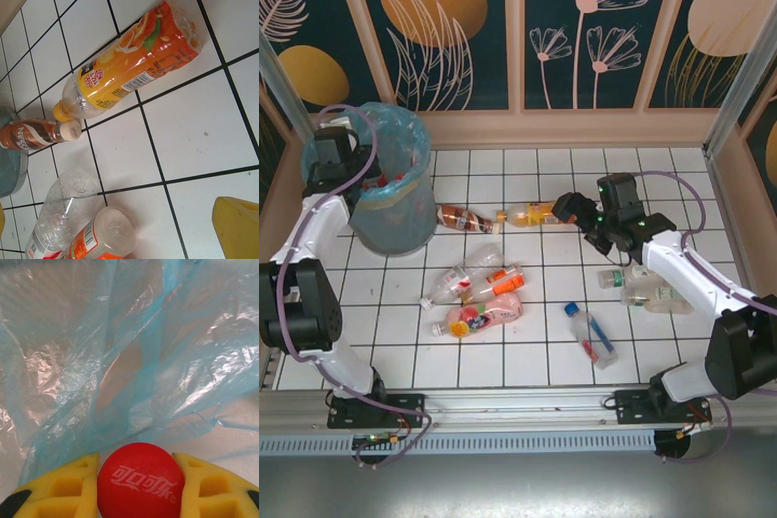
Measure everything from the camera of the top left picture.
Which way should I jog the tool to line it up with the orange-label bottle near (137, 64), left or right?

Right.

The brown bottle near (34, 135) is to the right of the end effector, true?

No.

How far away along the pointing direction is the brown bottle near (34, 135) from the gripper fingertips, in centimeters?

Around 23.7 centimeters.

